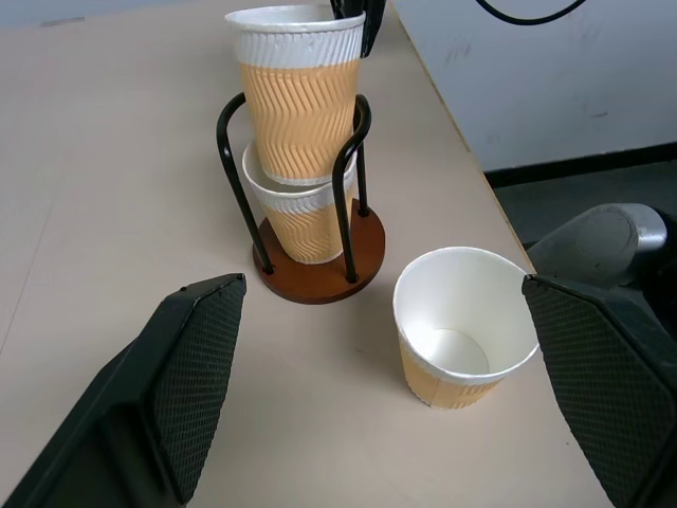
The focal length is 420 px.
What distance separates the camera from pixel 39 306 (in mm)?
314

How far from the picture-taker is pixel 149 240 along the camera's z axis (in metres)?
0.345

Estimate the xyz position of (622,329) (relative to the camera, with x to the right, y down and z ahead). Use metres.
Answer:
(0.048, 0.012, 0.069)

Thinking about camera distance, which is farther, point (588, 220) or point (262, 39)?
point (588, 220)

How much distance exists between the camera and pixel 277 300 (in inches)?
12.08

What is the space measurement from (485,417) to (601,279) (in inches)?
11.83

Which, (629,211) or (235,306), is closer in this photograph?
(235,306)

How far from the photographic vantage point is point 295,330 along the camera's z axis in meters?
0.292

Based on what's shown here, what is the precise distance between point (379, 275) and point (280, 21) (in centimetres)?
18.0

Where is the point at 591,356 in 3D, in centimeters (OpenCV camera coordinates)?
(4.7, 1.8, 7.7)

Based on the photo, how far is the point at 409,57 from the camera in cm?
48.5

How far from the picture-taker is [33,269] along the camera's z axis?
0.335 m

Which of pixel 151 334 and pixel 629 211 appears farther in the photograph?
pixel 629 211

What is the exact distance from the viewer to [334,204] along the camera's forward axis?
0.254 meters

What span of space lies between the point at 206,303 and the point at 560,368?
0.246 feet

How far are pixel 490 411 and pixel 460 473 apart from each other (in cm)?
4.1

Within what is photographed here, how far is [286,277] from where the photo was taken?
0.304m

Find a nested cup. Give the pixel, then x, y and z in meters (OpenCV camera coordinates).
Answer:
[302,217], at (-0.023, -0.024, 0.257)
